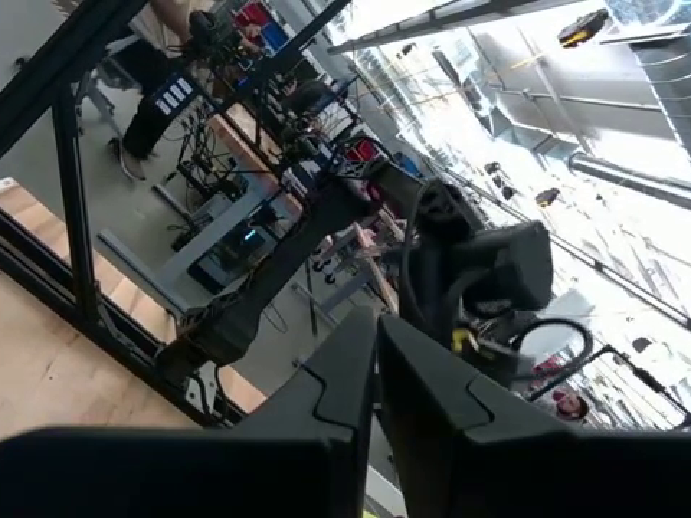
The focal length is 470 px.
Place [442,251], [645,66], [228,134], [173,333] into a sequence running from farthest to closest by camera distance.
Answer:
[645,66] → [228,134] → [173,333] → [442,251]

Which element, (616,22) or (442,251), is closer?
(442,251)

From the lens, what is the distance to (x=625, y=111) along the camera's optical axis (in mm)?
3771

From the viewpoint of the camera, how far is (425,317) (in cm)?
41.5

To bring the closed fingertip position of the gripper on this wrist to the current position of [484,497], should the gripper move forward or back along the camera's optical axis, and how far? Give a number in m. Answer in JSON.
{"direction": "back", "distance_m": 0.055}

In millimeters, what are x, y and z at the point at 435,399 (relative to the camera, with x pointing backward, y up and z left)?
(-68, -20, -13)

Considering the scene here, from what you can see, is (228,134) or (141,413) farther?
(228,134)

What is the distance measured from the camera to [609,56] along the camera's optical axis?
11.379 feet

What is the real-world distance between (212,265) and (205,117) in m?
0.783

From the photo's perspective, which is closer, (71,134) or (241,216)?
(71,134)

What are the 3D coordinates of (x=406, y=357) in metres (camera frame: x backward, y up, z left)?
(-0.082, -0.017, -0.011)

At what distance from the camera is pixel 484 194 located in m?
5.381

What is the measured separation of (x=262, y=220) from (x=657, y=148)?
127.41 inches

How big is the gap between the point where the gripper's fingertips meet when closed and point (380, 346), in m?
0.012

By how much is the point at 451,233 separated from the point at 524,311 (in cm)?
9.9

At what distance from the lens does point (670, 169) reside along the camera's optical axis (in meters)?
3.784

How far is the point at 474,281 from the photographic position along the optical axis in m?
0.403

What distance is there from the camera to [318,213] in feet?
2.179

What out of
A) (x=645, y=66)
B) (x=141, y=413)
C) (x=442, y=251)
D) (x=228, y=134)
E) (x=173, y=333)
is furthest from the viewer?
(x=645, y=66)

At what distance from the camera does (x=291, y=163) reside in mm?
2233

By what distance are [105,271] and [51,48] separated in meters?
0.350

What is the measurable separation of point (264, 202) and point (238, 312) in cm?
153.4

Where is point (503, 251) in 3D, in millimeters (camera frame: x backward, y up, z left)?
(-385, 6, -128)

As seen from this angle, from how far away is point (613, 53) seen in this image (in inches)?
133.88

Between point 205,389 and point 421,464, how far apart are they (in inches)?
26.13

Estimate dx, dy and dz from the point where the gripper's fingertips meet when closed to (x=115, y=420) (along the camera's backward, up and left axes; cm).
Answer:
(-43.8, -17.8, 28.3)

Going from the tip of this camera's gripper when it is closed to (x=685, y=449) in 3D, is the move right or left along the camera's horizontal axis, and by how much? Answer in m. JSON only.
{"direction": "right", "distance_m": 0.020}
